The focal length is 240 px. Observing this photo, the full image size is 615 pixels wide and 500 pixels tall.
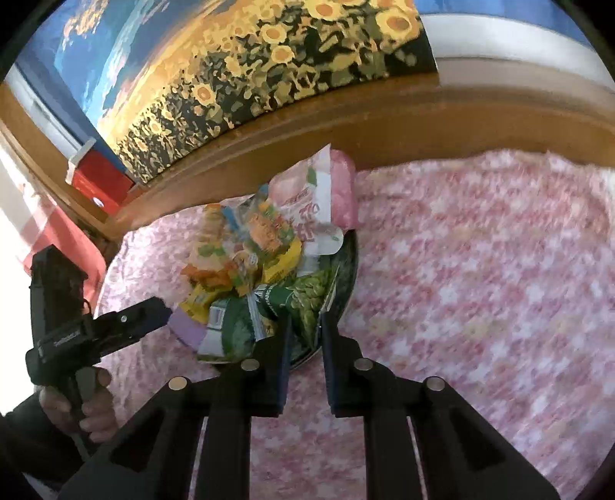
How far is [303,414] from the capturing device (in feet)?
0.414

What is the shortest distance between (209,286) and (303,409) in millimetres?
114

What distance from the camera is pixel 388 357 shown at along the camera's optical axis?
0.406 feet

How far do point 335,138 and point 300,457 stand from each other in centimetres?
22.6

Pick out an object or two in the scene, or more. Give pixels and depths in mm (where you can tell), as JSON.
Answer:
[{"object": "red box", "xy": [100, 181]}, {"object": "green pea packet", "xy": [308, 300], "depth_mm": 134}, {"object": "pink pouch", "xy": [308, 200], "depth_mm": 156}, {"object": "dark round tray", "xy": [346, 292], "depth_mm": 139}, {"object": "sunflower painting", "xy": [269, 69], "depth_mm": 160}, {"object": "wooden ledge", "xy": [423, 115], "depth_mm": 125}]

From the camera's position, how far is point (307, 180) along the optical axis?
15.8cm

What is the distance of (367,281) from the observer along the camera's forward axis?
156mm

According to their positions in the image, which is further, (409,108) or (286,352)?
(409,108)

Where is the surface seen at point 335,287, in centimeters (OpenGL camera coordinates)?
(1.6, -1.8, -14.1)

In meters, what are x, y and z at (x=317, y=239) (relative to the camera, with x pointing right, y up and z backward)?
(0.006, 0.012, -0.155)

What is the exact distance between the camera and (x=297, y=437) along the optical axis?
118 millimetres

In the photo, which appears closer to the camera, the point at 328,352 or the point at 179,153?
the point at 328,352

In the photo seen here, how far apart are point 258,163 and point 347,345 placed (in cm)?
18.2

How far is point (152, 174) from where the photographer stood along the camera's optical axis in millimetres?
331

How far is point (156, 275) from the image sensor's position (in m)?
0.308

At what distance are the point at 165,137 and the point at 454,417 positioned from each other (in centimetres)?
38.6

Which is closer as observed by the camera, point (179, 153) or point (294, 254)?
point (294, 254)

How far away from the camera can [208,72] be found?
0.550ft
